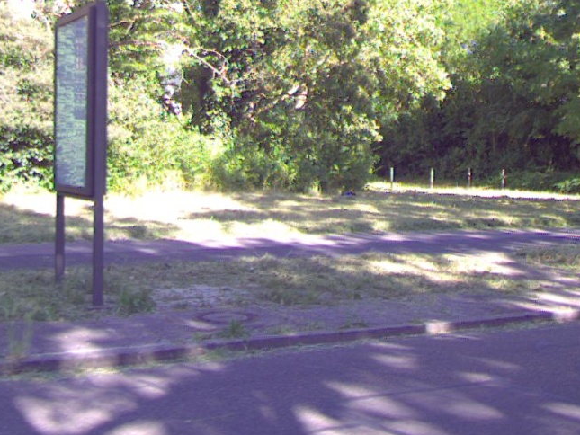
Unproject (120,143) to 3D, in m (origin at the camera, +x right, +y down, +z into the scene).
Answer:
(-4.01, -1.68, 20.63)

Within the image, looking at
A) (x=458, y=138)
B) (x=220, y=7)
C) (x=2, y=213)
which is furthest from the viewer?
(x=458, y=138)

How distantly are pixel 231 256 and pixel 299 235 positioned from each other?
3827mm

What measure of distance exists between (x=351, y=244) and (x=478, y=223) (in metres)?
5.05

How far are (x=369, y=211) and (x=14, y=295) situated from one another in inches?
419

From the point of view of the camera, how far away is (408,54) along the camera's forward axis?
35.4m

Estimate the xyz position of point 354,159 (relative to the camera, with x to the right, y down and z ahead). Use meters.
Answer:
(2.45, -2.18, 34.18)

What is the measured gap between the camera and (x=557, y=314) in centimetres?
992

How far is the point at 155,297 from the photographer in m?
9.48

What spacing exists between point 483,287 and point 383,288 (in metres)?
1.26

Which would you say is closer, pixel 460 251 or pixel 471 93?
pixel 460 251

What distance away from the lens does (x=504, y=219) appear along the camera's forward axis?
19.2m

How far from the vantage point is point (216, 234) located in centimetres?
1506

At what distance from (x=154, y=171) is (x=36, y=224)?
7.82 metres

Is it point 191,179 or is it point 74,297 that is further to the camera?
point 191,179

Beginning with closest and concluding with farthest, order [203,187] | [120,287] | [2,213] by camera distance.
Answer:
[120,287] → [2,213] → [203,187]

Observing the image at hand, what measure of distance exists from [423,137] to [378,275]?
3967cm

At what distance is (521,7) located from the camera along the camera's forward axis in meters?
47.7

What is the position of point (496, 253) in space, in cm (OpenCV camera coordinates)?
(313, 51, 1380)

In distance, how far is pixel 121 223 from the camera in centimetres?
1534

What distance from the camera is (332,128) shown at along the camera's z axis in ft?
105

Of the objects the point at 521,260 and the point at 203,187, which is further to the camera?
the point at 203,187

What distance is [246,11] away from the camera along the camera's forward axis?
25246 mm
